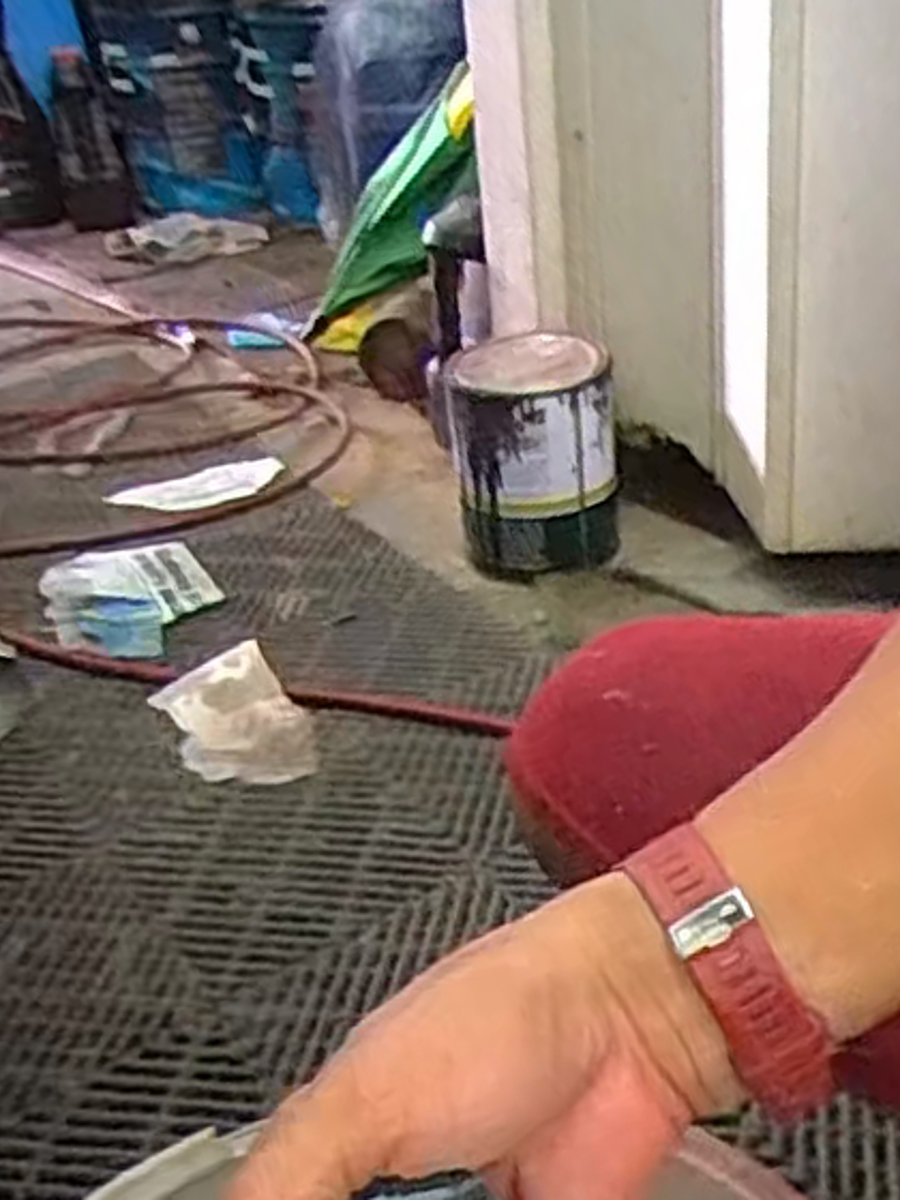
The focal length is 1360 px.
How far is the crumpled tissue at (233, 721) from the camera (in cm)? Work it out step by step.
Edges: (215, 655), (286, 783)
True size ≈ 12.3 cm
Size in the image = sqrt((286 - 215)^2 + (783 - 655)^2) = 146 px
Depth = focal length * true size / size in the image = 1360 * 12.3 / 146 = 114.6 cm
